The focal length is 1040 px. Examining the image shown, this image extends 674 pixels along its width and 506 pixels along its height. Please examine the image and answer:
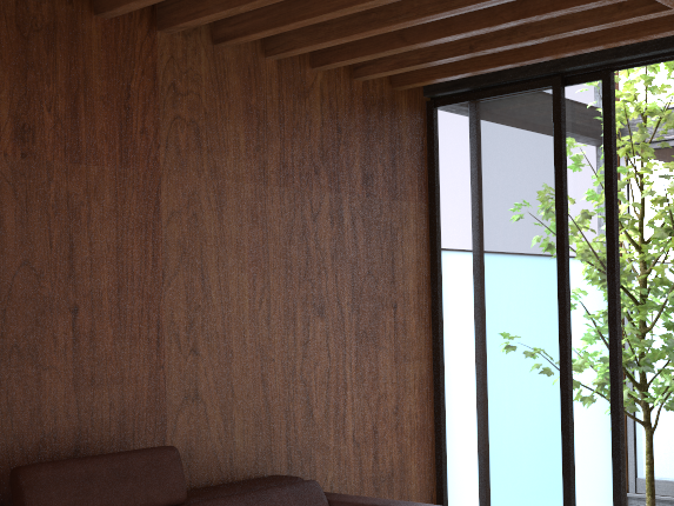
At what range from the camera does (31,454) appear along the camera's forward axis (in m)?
3.51

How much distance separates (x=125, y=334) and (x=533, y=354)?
196cm

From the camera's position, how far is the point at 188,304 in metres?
4.05

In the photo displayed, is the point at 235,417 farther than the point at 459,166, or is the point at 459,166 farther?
the point at 459,166

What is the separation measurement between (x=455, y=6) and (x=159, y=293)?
4.97 feet

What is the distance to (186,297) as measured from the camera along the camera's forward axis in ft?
13.3

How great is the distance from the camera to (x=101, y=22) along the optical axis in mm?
3845

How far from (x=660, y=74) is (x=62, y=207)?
14.2 feet

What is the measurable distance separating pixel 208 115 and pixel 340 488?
1.73m

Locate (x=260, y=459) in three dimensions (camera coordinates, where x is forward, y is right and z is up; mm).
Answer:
(4272, -314, -850)

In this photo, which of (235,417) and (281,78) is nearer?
(235,417)

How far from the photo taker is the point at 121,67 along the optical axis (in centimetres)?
390

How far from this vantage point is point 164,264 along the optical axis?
3.97m

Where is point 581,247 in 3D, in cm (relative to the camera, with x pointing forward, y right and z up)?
(471, 112, 2)

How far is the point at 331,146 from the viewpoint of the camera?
471 cm

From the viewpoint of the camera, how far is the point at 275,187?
444 centimetres

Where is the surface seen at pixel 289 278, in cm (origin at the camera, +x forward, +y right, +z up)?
(447, -20, -11)

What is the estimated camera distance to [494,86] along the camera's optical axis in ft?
16.5

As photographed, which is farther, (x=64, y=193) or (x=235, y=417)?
(x=235, y=417)

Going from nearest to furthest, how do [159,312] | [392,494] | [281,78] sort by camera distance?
[159,312], [281,78], [392,494]

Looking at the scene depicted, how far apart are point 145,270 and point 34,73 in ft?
2.59

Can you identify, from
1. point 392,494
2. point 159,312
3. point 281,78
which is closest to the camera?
point 159,312

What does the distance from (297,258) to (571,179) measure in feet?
4.34
